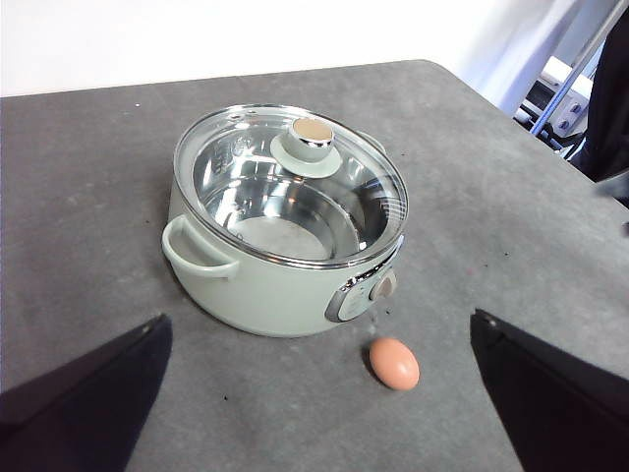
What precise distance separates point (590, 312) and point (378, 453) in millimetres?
400

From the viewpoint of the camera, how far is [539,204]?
0.790 m

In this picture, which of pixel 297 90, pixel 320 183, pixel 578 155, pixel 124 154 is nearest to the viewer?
pixel 320 183

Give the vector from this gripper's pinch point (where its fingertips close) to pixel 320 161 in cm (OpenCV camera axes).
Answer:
(-0.1, -9.7, 28.4)

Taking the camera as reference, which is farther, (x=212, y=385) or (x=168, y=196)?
(x=168, y=196)

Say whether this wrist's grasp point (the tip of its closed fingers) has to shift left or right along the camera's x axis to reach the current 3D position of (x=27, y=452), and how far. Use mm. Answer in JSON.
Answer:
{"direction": "left", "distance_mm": 50}

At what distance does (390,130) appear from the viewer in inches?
32.73

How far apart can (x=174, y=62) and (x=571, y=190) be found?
2.458ft

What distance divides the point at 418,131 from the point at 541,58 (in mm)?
907

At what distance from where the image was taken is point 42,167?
54.8 centimetres

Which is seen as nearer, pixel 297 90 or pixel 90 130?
pixel 90 130

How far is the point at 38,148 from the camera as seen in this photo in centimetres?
56.6

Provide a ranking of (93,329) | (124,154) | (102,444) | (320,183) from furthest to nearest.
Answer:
(124,154)
(320,183)
(93,329)
(102,444)

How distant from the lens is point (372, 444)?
0.424 m

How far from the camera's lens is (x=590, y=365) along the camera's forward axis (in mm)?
97

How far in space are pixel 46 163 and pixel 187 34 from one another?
302 millimetres

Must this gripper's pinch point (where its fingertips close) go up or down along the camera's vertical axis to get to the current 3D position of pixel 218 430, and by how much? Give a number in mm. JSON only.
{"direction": "down", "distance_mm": 144}

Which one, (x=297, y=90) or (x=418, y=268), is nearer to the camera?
(x=418, y=268)

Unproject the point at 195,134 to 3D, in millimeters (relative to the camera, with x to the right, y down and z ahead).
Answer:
(-128, -104, 453)

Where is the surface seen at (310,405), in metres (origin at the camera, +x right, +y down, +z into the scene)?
(-0.011, 0.164, 0.434)

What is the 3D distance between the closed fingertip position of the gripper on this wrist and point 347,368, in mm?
358

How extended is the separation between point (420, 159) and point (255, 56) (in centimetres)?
35.2

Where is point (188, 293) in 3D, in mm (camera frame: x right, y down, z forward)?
(-136, 58, 456)

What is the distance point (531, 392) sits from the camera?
4.02 inches

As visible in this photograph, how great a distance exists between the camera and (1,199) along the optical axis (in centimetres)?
50.1

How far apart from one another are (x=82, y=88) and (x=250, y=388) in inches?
20.62

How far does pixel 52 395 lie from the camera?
0.085 meters
